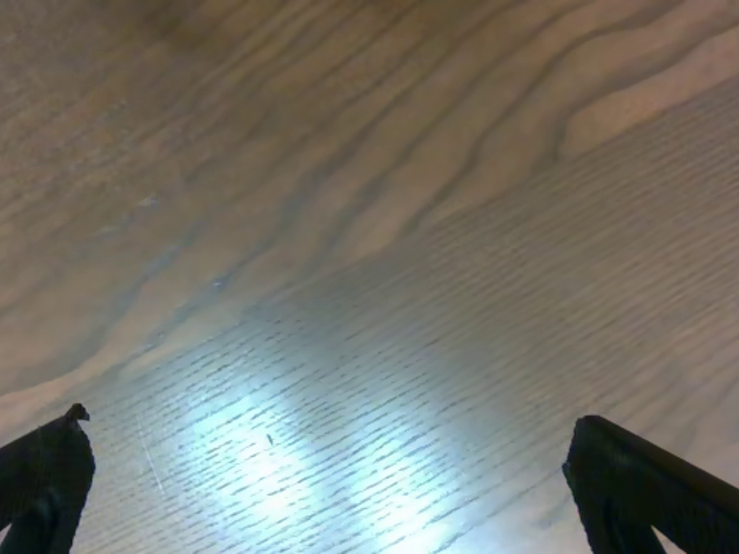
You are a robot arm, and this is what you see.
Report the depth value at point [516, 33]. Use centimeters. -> It's about 21.2 cm away.
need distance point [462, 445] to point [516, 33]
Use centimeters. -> It's about 19.2 cm.
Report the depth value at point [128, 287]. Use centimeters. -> 21.4 cm or so.
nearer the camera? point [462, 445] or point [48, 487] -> Point [48, 487] is closer to the camera.
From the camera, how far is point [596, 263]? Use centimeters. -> Around 24.2 cm.
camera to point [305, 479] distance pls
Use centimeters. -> I'd estimate 24.9 cm.
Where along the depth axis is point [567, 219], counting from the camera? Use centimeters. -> Close to 23.5 cm.
